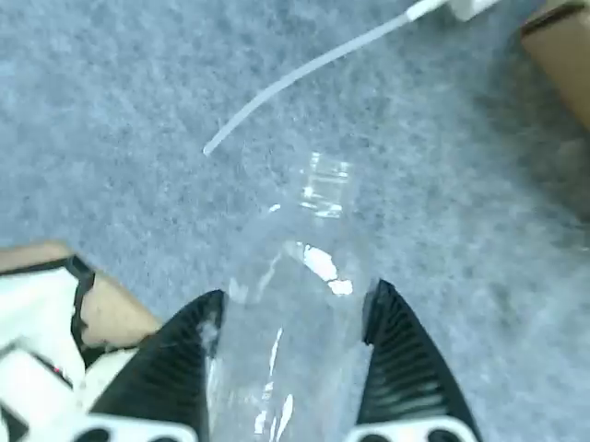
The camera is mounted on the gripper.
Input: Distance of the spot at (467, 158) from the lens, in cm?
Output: 17 cm.
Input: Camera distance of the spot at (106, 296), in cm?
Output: 20 cm.
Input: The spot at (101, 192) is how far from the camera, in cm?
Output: 18 cm.
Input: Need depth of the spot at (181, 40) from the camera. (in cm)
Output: 16 cm.
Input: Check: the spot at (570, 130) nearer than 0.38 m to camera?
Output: Yes.
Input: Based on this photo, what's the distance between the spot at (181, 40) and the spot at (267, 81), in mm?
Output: 36 mm.
